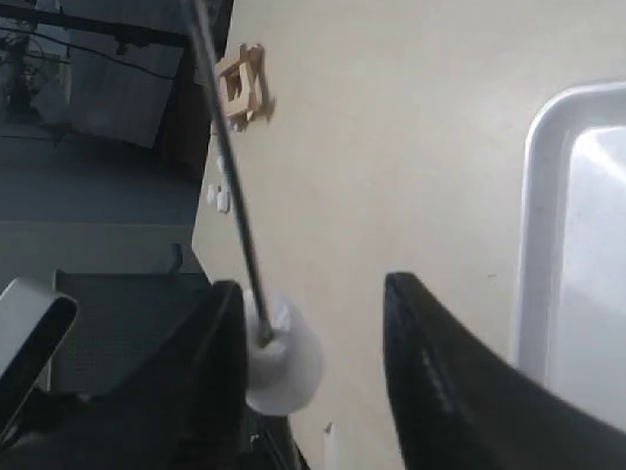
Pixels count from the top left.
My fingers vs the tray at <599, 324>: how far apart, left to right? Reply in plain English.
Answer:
Seen from the wrist camera, the tray at <599, 324> is offset from the fingertips by 12.4 centimeters to the right.
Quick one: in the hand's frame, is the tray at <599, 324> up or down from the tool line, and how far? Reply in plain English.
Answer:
The up/down move of the end effector in its own frame that lines it up with the tray at <599, 324> is 7.7 centimeters down.
